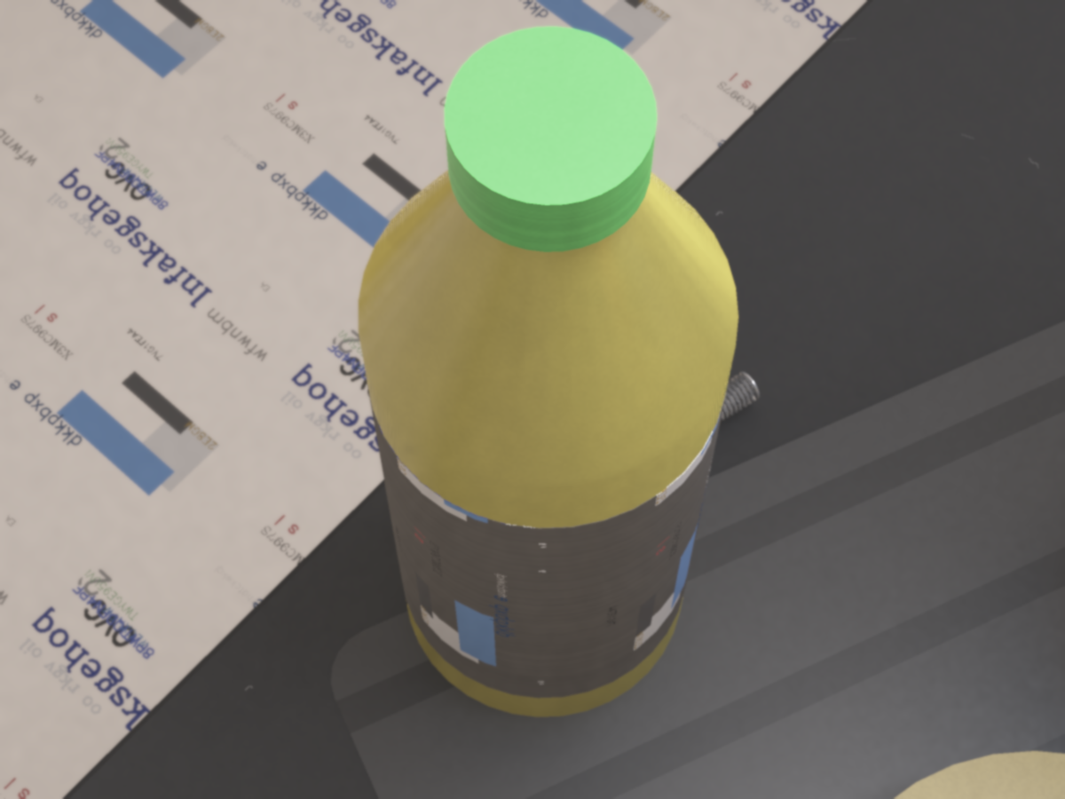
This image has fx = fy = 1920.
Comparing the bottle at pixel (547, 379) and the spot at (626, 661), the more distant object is the spot at (626, 661).
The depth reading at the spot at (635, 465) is 0.311m.
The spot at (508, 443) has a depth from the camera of 0.306m.
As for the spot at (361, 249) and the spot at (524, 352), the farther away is the spot at (361, 249).
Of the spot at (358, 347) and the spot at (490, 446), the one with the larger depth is the spot at (358, 347).
